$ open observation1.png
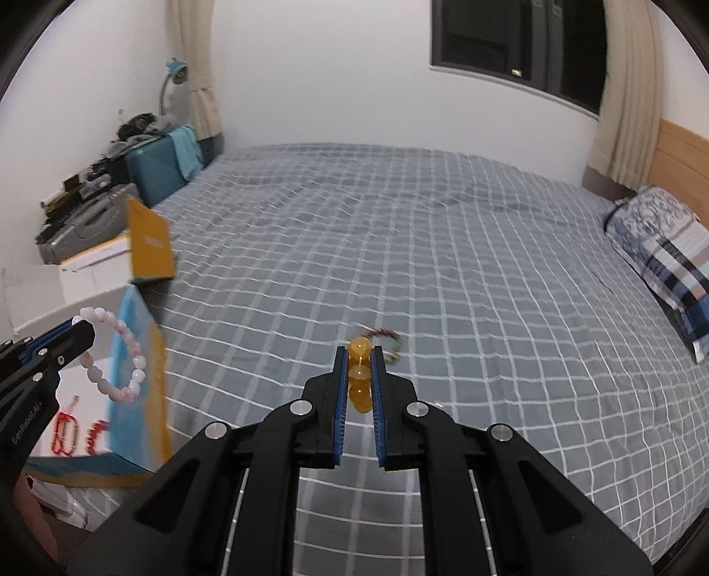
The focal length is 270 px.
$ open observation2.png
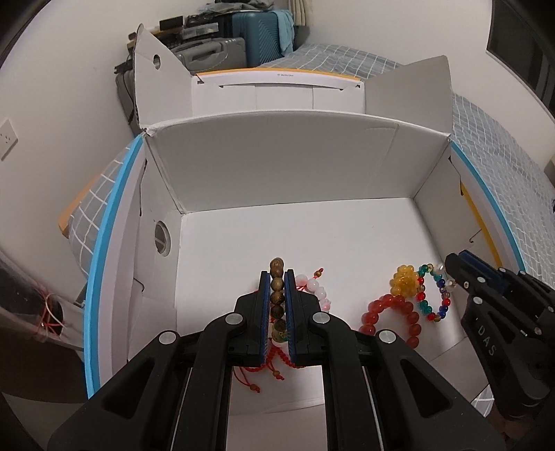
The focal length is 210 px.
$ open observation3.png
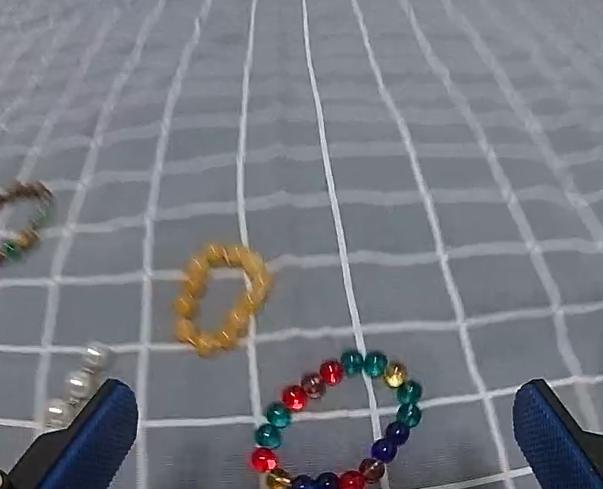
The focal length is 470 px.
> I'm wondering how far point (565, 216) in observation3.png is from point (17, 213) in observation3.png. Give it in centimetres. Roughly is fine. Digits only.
32
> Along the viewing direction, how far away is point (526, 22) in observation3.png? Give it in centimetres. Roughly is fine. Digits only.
40
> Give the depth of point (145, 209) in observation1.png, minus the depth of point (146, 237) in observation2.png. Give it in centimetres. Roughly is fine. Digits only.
18
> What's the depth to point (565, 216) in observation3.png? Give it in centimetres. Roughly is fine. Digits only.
23
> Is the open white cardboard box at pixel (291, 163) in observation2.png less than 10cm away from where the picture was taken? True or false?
false
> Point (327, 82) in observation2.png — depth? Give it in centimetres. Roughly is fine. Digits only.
34
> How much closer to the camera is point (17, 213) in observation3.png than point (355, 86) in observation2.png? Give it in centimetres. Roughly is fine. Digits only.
11
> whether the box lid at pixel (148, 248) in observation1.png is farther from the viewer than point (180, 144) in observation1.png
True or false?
false
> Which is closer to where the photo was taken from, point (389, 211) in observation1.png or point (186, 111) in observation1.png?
point (389, 211) in observation1.png
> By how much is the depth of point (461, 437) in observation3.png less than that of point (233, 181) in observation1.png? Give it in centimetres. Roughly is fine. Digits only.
70
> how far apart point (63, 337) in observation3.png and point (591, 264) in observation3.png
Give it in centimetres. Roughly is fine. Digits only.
27
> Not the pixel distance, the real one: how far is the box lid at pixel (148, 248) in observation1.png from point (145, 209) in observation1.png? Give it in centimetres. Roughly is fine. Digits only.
7
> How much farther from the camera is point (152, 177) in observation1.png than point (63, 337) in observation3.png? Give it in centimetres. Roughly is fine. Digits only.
57
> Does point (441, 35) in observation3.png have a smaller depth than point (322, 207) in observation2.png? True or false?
false
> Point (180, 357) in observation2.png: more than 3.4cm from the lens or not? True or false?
true
